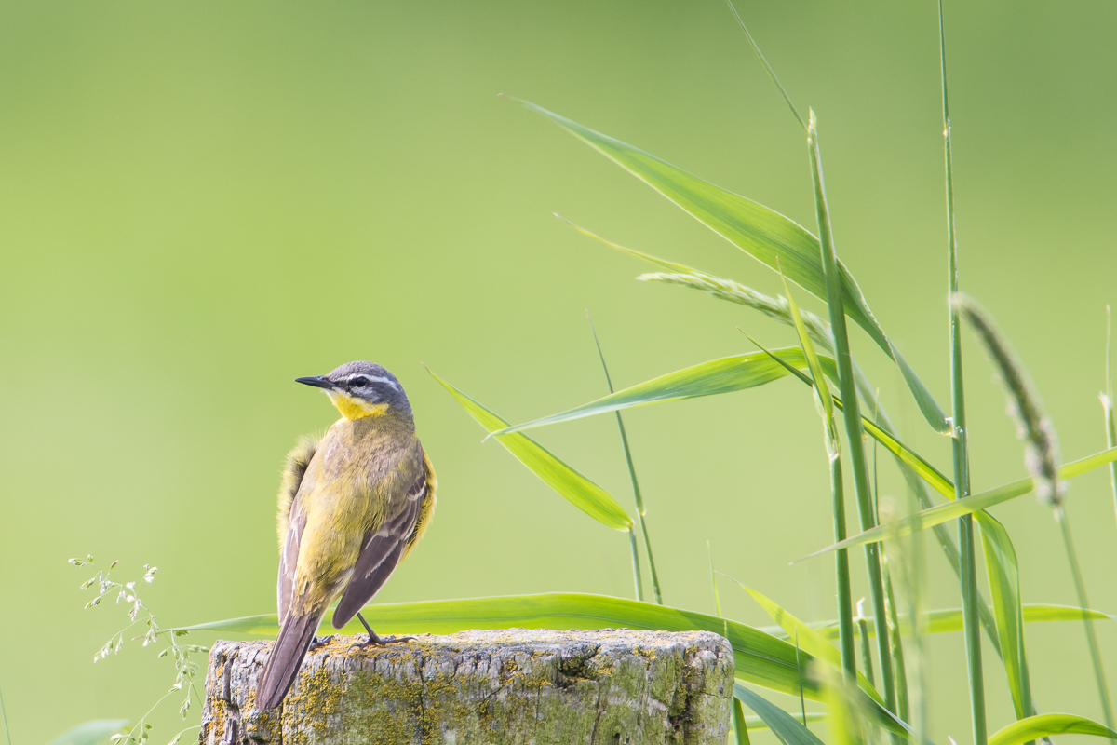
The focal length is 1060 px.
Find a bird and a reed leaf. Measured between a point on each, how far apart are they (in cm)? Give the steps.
Bird: pixel (346, 513), depth ≈ 45.8 cm
Reed leaf: pixel (752, 236), depth ≈ 40.2 cm
Offset in the image plane ≈ 20.0 cm
Depth offset = 45.8 - 40.2 = 5.6 cm
Distance = √(offset in the image plane² + depth offset²) = √(20.0² + 5.6²) = 20.8 cm
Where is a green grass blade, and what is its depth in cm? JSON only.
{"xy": [569, 616], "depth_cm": 40.8}
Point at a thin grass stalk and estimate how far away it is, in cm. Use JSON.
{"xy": [853, 410], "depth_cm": 36.3}
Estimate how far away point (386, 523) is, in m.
0.467
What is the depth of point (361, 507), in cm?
46.2
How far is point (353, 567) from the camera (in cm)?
44.9
